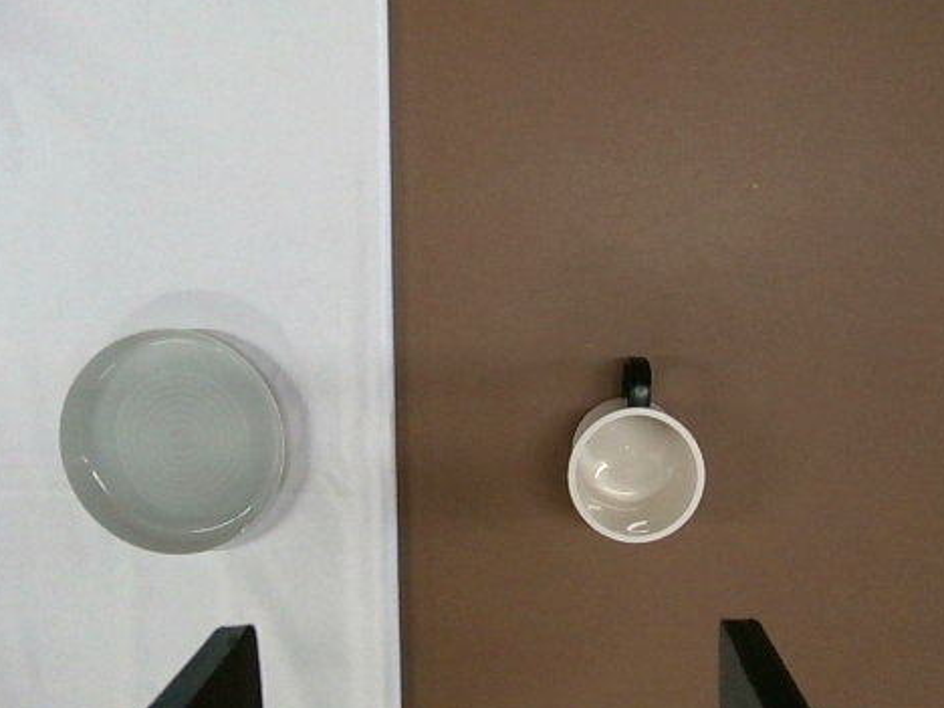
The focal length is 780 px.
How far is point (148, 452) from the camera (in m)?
0.631
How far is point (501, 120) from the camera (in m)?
0.600
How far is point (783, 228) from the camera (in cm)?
60.0
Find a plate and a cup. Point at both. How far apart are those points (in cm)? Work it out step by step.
Plate: pixel (170, 418), depth ~ 62.7 cm
Cup: pixel (638, 470), depth ~ 61.5 cm
Gap across the image ~ 37.8 cm
Depth gap = 62.7 - 61.5 = 1.2 cm
Total distance = sqrt(gap across the image**2 + depth gap**2) = sqrt(37.8**2 + 1.2**2) = 37.8 cm
